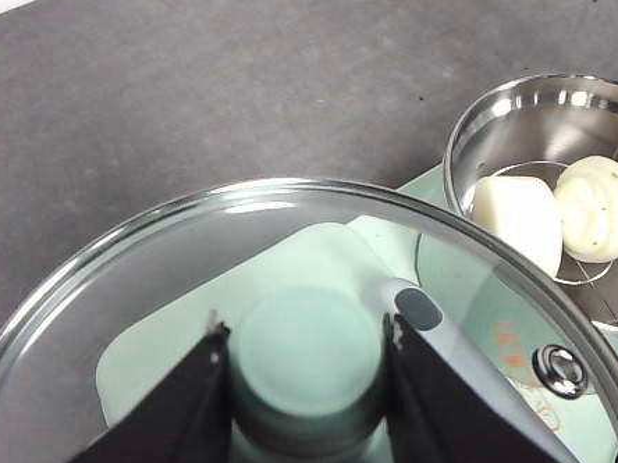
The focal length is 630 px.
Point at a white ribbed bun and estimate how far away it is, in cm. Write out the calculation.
Pixel: (600, 207)
Endpoints: (591, 156), (610, 261)
Size in pixels = √((610 − 591)² + (261 − 156)²) = 107 px
Physical size ≈ 6.1 cm
Depth = focal length × physical size ÷ size in pixels = 630 × 6.1 ÷ 107 = 35.9 cm
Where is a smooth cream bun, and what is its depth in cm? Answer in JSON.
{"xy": [518, 216], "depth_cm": 33.8}
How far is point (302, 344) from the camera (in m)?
0.106
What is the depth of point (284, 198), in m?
0.185
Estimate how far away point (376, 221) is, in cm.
18.5
